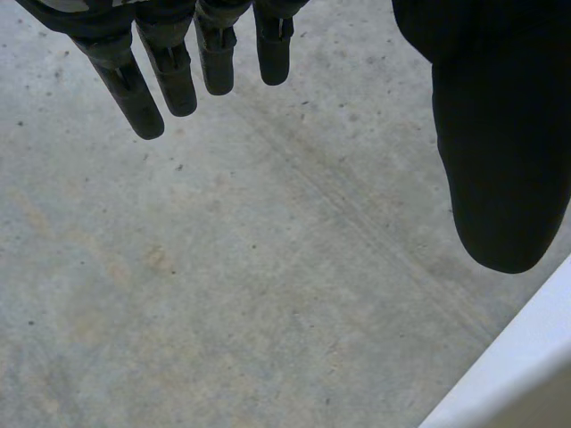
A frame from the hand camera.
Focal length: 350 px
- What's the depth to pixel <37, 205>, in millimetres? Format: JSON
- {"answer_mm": 543}
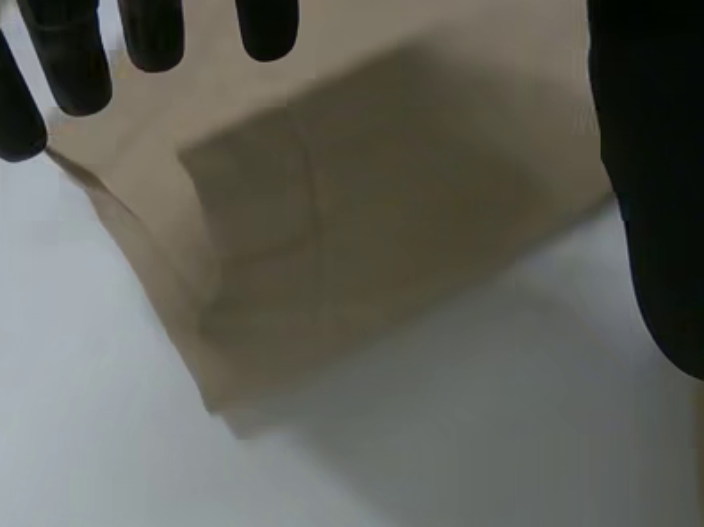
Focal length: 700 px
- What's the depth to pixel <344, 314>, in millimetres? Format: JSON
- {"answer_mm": 193}
